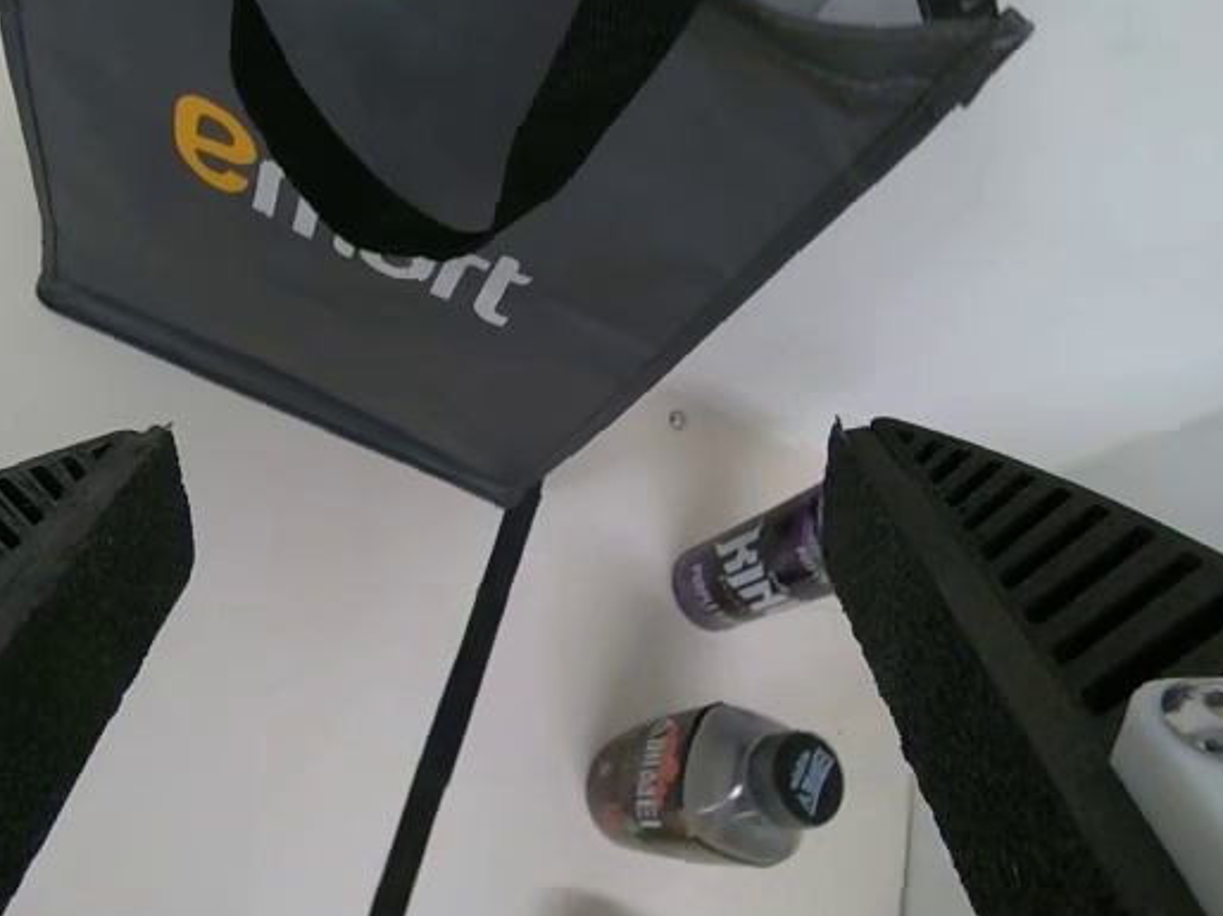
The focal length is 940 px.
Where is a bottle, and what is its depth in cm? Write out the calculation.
Location: (717, 783)
Opposite edges: (708, 859), (724, 705)
Size in the image = √((724 - 708)² + (859 - 705)²) = 155 px
Actual size ≈ 6.8 cm
Depth = focal length × actual size / size in the image = 940 × 6.8 / 155 = 41.2 cm
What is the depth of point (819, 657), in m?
0.62
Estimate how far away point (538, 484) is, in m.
0.59
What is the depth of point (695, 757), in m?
0.43
